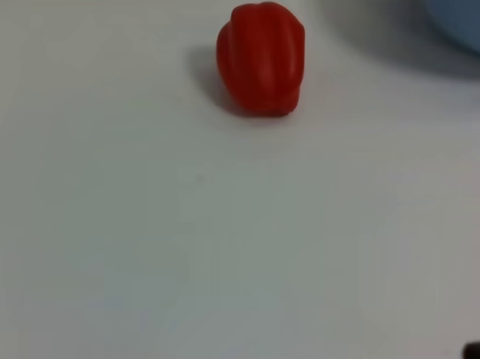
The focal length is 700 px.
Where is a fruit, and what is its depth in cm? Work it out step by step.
Pixel: (260, 50)
Opposite edges: (260, 4), (260, 113)
Size in the image = 113 - 4 = 109 px
Physical size ≈ 8.3 cm
Depth = focal length × physical size / size in the image = 700 × 8.3 / 109 = 53.3 cm
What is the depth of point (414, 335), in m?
0.424
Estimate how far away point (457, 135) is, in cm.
53.5
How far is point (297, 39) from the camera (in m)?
0.527
